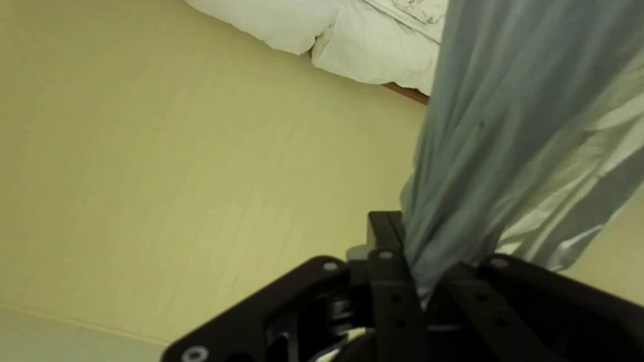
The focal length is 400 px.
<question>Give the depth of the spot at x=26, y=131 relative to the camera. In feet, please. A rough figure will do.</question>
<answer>5</answer>
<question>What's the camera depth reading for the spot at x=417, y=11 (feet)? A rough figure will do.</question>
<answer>5</answer>
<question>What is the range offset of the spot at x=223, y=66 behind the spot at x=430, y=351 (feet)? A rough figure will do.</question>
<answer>6</answer>
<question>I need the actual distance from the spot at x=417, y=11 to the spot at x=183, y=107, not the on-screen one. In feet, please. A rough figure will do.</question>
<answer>3</answer>
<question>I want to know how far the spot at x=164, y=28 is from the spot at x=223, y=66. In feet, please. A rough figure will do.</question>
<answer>1</answer>
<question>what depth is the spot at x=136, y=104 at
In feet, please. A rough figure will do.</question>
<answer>6</answer>
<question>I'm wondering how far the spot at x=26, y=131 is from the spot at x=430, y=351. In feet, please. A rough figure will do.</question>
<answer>7</answer>
